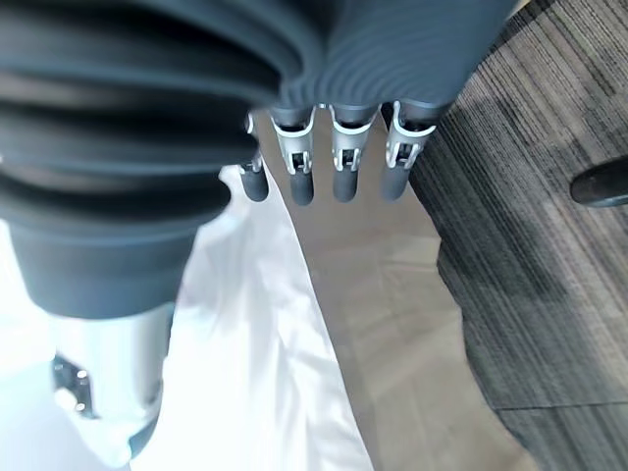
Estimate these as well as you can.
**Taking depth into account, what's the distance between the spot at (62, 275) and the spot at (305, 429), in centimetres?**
Estimated: 29.8 centimetres.

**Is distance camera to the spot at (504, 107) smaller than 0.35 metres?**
no

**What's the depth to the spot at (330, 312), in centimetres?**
It's 35.3 centimetres away.

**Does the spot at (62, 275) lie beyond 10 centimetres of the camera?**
no

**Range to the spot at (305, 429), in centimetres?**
Somewhere near 30.0 centimetres.

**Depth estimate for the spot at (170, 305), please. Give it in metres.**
0.088 metres.

